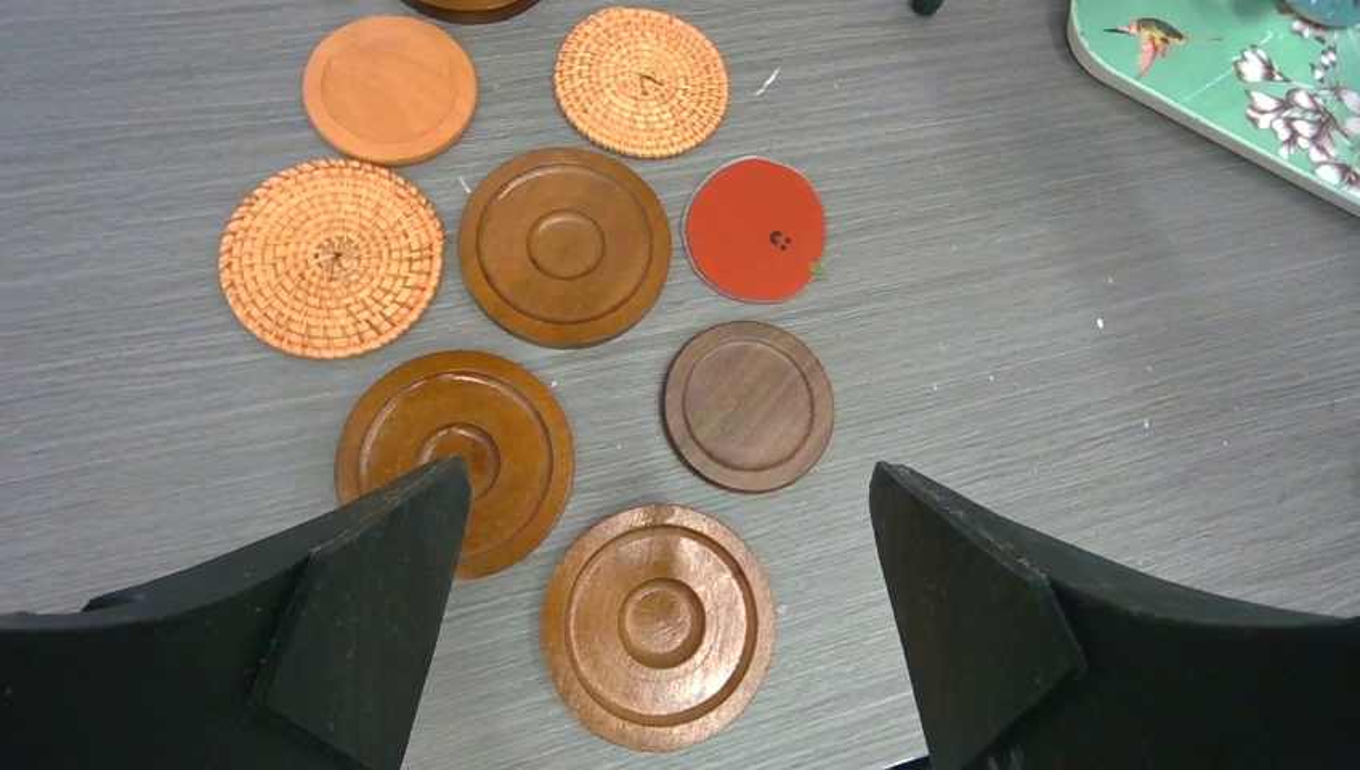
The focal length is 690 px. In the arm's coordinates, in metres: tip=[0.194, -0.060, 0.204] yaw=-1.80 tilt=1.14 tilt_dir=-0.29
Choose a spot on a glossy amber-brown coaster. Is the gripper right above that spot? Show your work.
Glossy amber-brown coaster: at (658, 608)
Spot straight below the gripper: (622, 526)
Gap right in the picture ≈ 0.018 m
Gap up in the picture ≈ -0.037 m
Picture right, in the arm's axes = (cos(yaw), sin(yaw)) = (cos(-1.80), sin(-1.80)) = (-0.227, -0.974)
Picture up, in the arm's axes = (-sin(yaw), cos(yaw)) = (0.974, -0.227)
Move = gap right * picture right + gap up * picture up = 0.018 * (-0.227, -0.974) + (-0.037) * (0.974, -0.227) = (-0.040, -0.009) m
Target = tip + move = (0.194, -0.060) + (-0.040, -0.009) = (0.154, -0.069) m
Distance to move = sqrt((-0.040)^2 + (-0.009)^2) = 0.041 m
Lined up (within 0.02 m)? 0.041 >= 0.02, so no
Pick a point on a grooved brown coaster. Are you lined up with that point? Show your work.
Grooved brown coaster: at (461, 405)
Spot straight below the gripper: (622, 526)
Gap right in the picture ≈ -0.079 m
Gap up in the picture ≈ 0.057 m
Picture right, in the arm's axes = (cos(yaw), sin(yaw)) = (cos(-1.80), sin(-1.80)) = (-0.227, -0.974)
Picture up, in the arm's axes = (-sin(yaw), cos(yaw)) = (0.974, -0.227)
Move = gap right * picture right + gap up * picture up = -0.079 * (-0.227, -0.974) + 0.057 * (0.974, -0.227) = (0.073, 0.064) m
Target = tip + move = (0.194, -0.060) + (0.073, 0.064) = (0.267, 0.004) m
Distance to move = sqrt(0.073^2 + 0.064^2) = 0.097 m
Lined up (within 0.02 m)? 0.097 >= 0.02, so no
